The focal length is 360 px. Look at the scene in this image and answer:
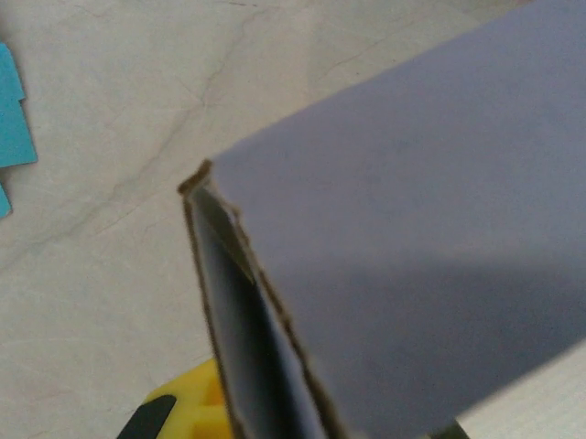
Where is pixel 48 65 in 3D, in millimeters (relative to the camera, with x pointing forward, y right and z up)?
(228, -154, 100)

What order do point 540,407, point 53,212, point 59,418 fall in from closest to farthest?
1. point 540,407
2. point 59,418
3. point 53,212

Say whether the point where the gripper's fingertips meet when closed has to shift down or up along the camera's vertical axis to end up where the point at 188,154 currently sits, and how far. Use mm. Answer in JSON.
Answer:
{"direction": "up", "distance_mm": 73}

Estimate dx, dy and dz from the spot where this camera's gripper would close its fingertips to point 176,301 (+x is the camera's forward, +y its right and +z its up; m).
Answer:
(0.098, -0.060, -0.008)

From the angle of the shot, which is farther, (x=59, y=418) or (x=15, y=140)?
(x=15, y=140)

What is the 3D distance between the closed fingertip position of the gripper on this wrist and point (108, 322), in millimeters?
142

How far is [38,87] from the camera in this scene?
226 millimetres

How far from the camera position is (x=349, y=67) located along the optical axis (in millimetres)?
203

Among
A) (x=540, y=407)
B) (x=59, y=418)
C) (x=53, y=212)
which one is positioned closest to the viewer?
(x=540, y=407)

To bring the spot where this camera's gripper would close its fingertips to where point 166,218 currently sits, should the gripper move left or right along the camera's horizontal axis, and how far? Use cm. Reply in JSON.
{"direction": "left", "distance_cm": 6.9}

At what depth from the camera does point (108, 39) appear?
22.6cm

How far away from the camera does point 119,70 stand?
0.221 meters

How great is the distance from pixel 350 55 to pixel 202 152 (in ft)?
0.331

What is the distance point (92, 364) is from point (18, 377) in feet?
0.142

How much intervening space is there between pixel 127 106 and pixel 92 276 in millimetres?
102

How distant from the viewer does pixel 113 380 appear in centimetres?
18.7

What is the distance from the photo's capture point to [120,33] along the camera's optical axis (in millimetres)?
226

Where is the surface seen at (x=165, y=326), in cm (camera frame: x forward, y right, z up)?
(18.9, -6.5, -5.6)

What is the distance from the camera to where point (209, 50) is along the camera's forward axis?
0.216 metres

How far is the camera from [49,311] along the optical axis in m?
0.198

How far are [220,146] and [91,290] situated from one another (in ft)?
0.352

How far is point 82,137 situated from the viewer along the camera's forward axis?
216mm

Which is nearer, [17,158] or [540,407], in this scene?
[540,407]

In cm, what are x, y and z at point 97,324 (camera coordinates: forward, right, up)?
(19.4, -10.3, -5.6)

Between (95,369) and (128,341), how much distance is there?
23 millimetres

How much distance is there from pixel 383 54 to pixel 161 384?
0.216 metres

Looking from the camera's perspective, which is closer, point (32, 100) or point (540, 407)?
point (540, 407)
